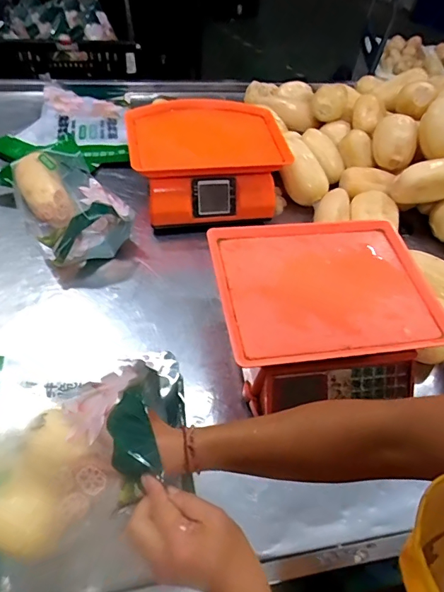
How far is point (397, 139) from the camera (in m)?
0.841
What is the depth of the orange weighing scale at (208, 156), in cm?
83.8
